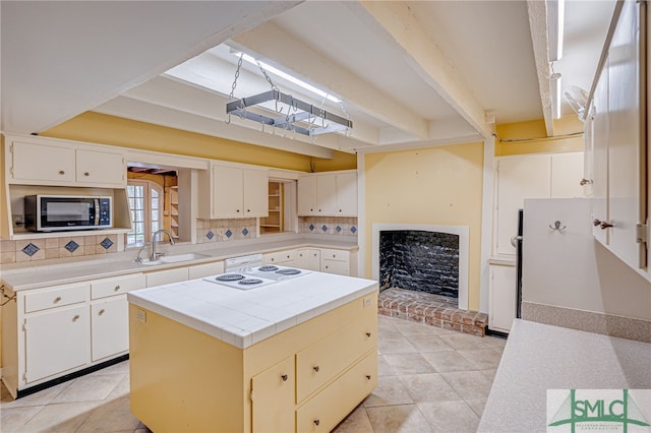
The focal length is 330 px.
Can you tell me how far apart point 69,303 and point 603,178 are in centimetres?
355

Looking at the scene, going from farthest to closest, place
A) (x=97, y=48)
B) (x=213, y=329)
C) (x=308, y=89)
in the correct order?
(x=308, y=89)
(x=213, y=329)
(x=97, y=48)

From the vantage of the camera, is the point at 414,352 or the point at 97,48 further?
the point at 414,352

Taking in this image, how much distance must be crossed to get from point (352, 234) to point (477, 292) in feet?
6.83

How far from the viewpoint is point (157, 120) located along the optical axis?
3.29m

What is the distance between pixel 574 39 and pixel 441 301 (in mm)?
3301

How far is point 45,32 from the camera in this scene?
1153 millimetres

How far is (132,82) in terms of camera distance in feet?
5.32

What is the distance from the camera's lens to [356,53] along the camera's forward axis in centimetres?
216

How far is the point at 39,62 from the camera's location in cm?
140

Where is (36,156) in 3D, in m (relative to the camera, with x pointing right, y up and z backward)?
(-2.42, 0.51, -2.76)

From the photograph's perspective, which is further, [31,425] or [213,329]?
[31,425]

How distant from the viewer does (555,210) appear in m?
1.82

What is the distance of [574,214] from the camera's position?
1767mm

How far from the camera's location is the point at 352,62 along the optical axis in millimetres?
2293

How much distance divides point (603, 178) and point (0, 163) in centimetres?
392

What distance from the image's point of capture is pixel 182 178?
427 centimetres

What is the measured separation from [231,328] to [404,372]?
200cm

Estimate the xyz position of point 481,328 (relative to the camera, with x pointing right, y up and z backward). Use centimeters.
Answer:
(176, -126, -371)

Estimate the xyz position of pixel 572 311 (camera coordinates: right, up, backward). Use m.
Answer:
(1.34, -0.52, -1.79)

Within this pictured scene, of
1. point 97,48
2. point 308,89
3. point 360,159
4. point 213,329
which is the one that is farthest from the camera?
point 360,159

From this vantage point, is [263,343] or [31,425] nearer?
[263,343]

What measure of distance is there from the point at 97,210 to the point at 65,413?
1.64 m
